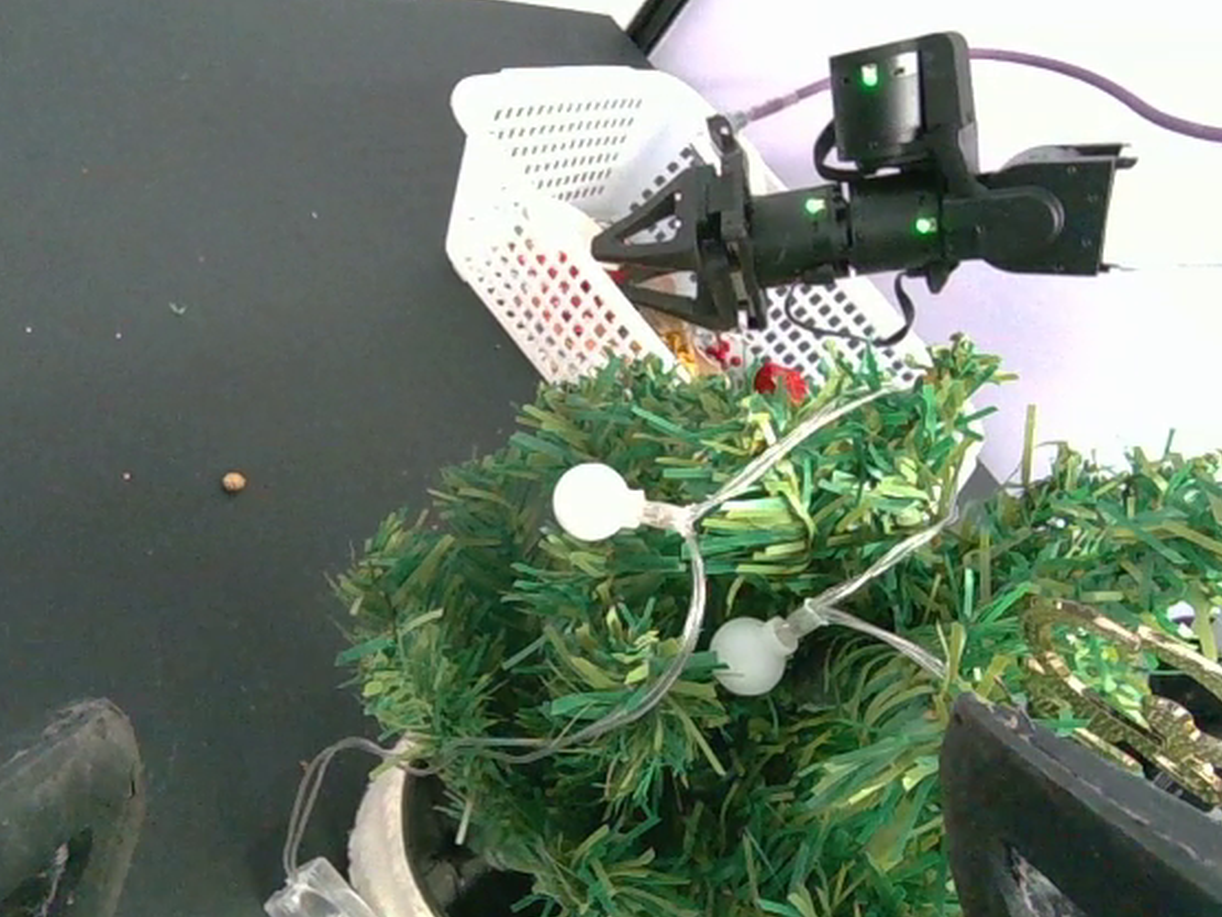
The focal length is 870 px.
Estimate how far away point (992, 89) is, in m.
0.774
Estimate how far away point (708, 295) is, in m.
0.532
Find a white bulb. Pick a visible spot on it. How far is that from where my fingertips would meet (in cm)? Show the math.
Where the fingertips would meet: at (544, 749), depth: about 9.6 cm
White bulb: at (596, 506), depth: about 16.9 cm
Ahead = object depth - fingertip depth = 16.9 - 9.6 = 7.3 cm
Right of the fingertips: about 1.1 cm
Down from the fingertips: about -2.2 cm
Straight-line distance = sqrt(ahead^2 + right^2 + down^2) = sqrt(7.3^2 + 1.1^2 + (-2.2)^2) = 7.7 cm
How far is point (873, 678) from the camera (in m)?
0.161
